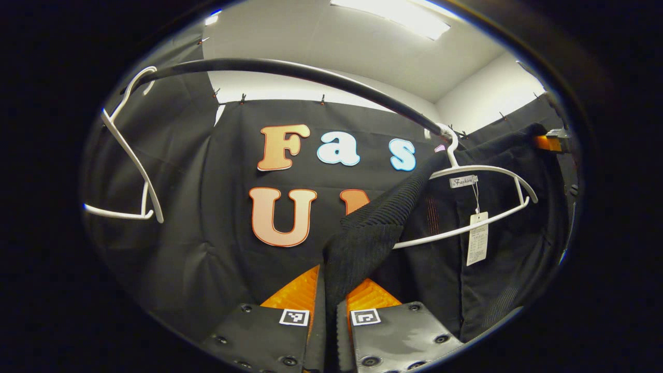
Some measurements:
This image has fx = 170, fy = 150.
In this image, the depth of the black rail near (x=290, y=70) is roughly 11.7 cm.
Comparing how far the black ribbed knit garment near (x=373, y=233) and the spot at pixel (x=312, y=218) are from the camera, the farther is the spot at pixel (x=312, y=218).
